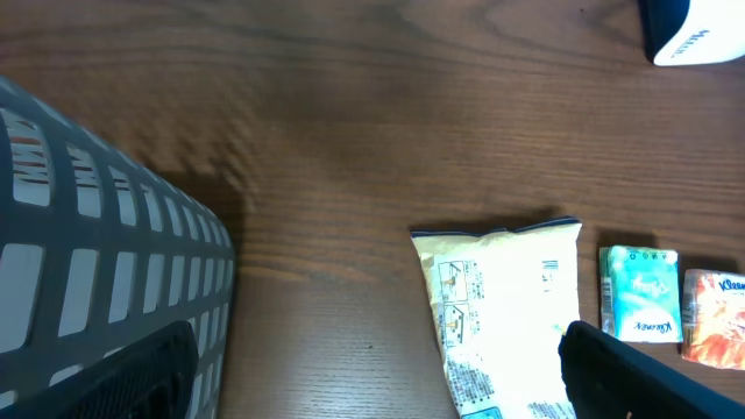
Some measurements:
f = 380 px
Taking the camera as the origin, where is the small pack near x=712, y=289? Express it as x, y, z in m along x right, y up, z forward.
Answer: (0.266, -0.062, 0.295)
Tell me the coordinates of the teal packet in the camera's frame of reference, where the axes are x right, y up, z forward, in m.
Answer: (0.207, -0.073, 0.291)
